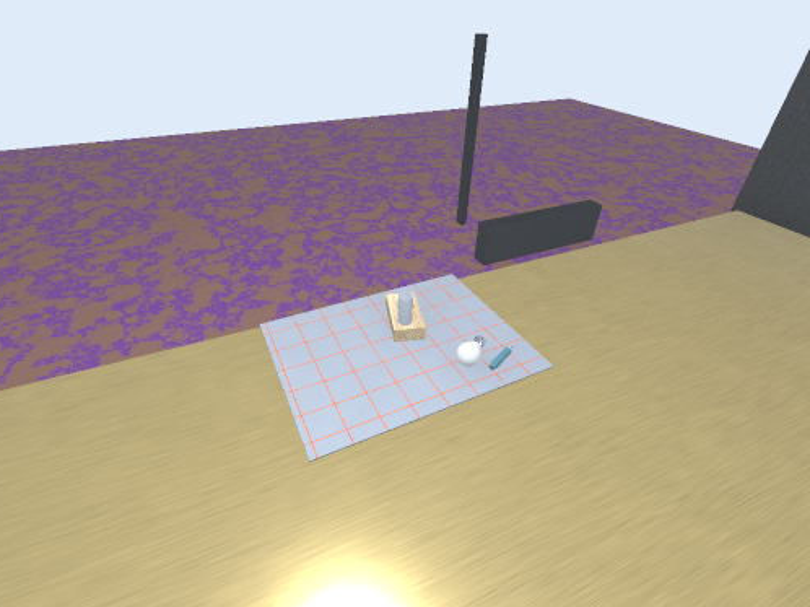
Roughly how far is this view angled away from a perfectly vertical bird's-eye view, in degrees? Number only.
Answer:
54
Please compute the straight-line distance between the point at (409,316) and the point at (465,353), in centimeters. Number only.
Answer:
8
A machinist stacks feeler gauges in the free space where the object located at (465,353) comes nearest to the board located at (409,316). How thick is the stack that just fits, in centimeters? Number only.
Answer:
5
